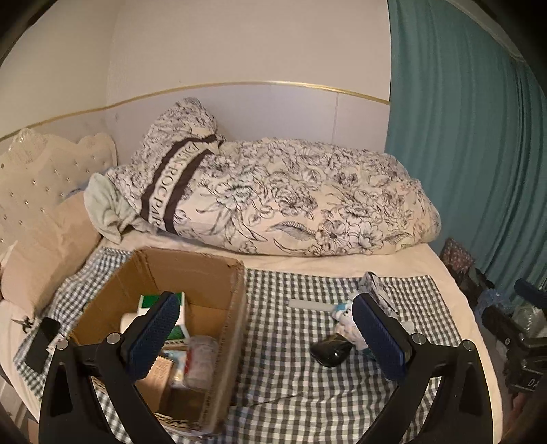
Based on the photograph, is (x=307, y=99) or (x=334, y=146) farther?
(x=307, y=99)

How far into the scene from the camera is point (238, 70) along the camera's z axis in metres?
0.973

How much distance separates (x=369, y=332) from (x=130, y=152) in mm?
1808

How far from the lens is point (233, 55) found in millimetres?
921

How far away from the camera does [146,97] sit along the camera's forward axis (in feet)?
3.588

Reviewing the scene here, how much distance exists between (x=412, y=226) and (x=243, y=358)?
0.666 m

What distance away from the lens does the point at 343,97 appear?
0.971 metres

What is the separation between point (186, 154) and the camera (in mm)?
604

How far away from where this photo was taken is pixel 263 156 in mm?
704

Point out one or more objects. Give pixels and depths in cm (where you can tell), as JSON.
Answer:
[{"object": "black pouch", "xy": [330, 352], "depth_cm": 32.0}, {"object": "beige pillow", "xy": [44, 253]}, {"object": "phone", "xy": [43, 345]}, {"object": "open cardboard box", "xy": [236, 294], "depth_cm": 29.5}, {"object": "checked cloth", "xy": [294, 376], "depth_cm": 31.3}, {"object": "floral duvet", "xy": [274, 198], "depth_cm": 59.0}]

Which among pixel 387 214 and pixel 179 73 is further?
pixel 179 73

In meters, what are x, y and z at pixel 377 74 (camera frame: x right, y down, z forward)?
(0.662, -0.944, 0.842)

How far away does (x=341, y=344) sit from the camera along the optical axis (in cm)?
32.8

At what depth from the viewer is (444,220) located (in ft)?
4.208

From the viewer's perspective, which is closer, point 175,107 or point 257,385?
point 257,385

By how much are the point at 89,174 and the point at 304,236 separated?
1.527 meters

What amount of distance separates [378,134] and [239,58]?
37.67 inches

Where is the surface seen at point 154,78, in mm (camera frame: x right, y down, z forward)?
(-780, -1096, 1018)
